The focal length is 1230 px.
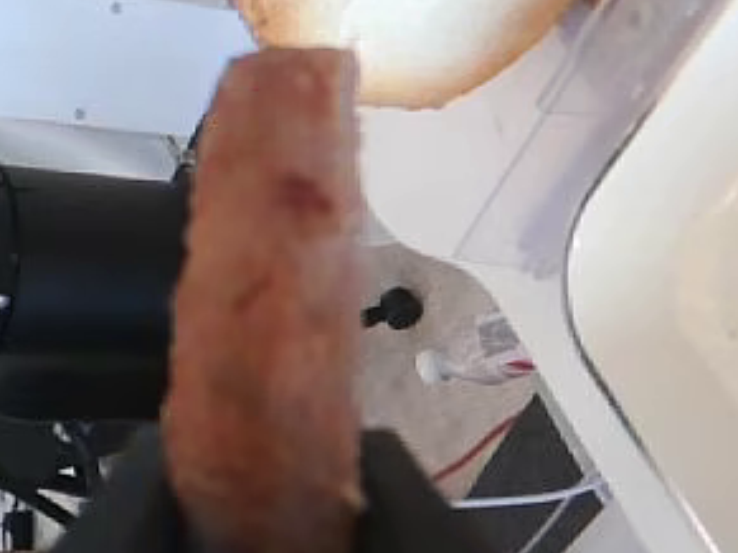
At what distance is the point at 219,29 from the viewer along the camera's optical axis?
1.050 meters

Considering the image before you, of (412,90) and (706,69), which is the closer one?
(706,69)

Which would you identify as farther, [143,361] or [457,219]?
[143,361]

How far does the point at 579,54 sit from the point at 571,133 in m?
0.020

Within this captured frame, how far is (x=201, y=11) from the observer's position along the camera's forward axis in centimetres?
103.0

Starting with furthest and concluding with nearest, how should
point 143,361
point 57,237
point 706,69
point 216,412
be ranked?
point 143,361 > point 57,237 > point 706,69 > point 216,412

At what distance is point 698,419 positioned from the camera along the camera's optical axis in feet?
0.923

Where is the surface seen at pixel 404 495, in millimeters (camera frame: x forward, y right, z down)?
(103, 3, 18)

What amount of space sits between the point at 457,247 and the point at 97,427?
8.48 inches

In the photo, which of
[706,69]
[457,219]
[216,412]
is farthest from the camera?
[457,219]

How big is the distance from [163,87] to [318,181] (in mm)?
980

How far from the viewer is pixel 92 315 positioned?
42.4 cm

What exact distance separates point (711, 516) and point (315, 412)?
187 mm

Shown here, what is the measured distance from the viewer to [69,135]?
3.521ft

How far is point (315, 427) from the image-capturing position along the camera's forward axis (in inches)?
3.93

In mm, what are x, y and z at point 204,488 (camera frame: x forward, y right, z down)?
(99, -13, 17)

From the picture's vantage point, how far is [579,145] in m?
0.319

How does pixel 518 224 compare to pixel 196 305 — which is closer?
pixel 196 305

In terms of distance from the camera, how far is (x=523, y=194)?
340mm

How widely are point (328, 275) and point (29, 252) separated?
32.4cm

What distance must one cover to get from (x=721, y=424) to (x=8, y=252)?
9.27 inches

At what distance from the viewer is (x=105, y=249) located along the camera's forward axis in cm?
42.5

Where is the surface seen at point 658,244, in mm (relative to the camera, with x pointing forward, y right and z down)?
(293, 66, -7)
